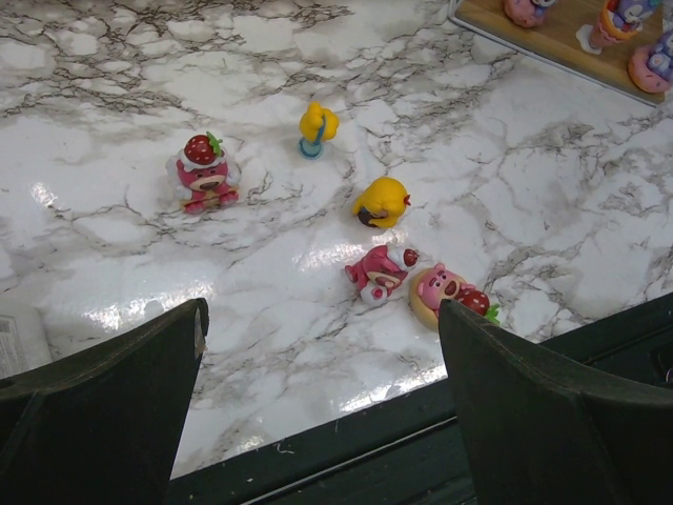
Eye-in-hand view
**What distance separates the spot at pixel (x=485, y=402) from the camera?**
Depth: 4.1 in.

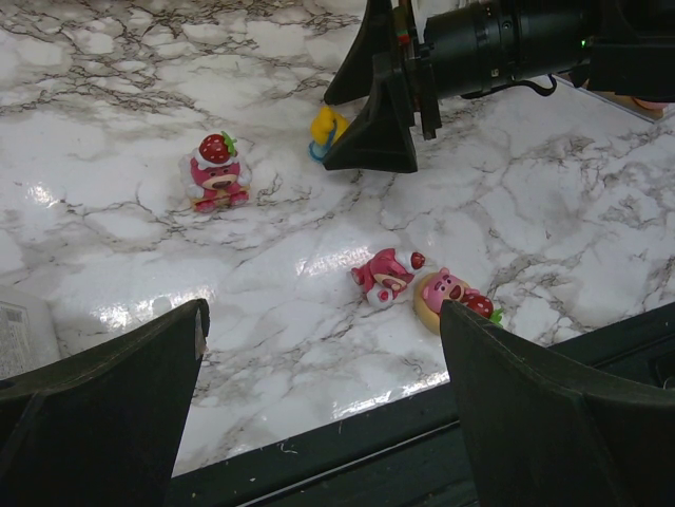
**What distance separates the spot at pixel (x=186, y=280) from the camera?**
Depth: 13.0 in.

